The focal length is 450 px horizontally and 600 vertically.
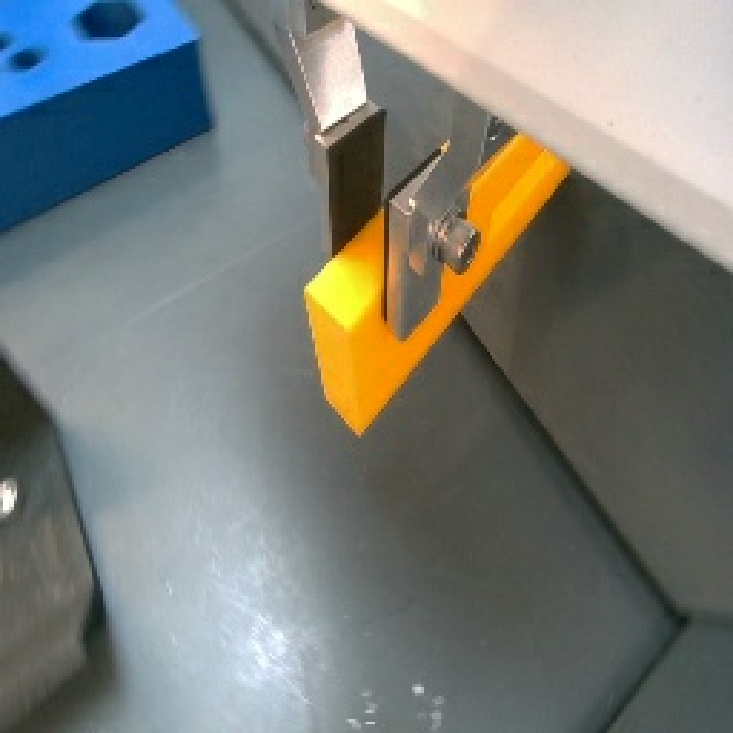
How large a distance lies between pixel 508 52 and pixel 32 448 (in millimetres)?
235

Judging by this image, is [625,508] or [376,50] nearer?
[625,508]

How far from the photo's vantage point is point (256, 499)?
8.34 inches

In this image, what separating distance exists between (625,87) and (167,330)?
0.784 ft

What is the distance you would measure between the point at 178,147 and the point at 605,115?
1.040 feet

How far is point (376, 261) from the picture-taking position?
0.485 feet

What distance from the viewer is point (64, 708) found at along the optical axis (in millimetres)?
173

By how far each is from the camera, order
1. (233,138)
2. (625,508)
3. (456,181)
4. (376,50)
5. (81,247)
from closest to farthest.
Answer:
(456,181), (625,508), (81,247), (376,50), (233,138)

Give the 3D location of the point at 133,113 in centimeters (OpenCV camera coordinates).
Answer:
(-14.5, -12.3, 28.6)

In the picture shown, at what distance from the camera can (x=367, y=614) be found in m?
0.19

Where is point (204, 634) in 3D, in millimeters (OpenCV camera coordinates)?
(-64, 84, 186)

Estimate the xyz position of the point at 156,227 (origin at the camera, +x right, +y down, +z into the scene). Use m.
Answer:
(-0.128, -0.066, 0.282)

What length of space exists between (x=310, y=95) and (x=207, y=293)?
0.521 feet

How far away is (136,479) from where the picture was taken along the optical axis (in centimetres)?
21.3

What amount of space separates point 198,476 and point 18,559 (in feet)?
0.25

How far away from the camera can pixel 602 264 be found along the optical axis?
0.21 meters

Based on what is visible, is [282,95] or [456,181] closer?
[456,181]

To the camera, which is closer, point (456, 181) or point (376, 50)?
point (456, 181)

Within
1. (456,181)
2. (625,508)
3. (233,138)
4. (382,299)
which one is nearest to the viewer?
(456,181)

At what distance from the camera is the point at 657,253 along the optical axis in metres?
0.20

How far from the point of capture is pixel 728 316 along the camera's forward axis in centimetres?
18.2

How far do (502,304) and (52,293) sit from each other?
0.26m

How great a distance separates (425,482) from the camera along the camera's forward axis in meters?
0.22
